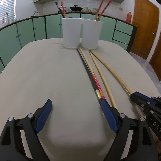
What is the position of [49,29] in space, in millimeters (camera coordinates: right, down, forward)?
(-776, -1300, 1509)

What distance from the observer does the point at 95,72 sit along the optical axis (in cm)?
18.5

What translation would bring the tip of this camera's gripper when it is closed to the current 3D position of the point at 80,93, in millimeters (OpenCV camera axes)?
(6, -13, 11)

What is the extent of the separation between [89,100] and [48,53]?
0.698ft

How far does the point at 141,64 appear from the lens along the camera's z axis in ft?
4.57

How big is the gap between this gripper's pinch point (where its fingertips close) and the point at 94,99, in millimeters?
31

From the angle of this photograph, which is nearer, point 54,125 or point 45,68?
point 54,125

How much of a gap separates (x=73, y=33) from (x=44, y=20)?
192.2 centimetres

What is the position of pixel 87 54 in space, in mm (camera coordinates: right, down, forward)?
(24, -87, 246)

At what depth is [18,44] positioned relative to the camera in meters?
0.91

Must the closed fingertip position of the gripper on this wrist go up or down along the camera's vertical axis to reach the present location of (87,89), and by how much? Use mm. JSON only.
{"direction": "up", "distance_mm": 19}

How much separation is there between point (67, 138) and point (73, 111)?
0.148ft

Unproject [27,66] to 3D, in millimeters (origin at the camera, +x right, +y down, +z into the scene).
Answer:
(-156, -40, 182)

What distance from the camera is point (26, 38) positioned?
41.66 inches

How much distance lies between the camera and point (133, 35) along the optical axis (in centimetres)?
107.7

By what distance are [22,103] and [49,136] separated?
0.08 meters

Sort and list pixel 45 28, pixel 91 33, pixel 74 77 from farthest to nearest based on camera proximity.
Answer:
pixel 45 28 → pixel 91 33 → pixel 74 77

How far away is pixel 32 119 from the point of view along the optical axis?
0.06 metres

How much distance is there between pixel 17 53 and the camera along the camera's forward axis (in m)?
0.25

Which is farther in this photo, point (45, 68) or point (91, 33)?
point (91, 33)

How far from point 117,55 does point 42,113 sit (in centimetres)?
31.2

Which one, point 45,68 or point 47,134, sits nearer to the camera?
point 47,134

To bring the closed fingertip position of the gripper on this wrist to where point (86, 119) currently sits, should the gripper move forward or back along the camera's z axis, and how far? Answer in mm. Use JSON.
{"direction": "back", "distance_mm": 23}

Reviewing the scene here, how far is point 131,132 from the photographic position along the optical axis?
8.7 cm

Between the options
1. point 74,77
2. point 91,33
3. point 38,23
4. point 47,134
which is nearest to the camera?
point 47,134

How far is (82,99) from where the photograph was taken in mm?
131
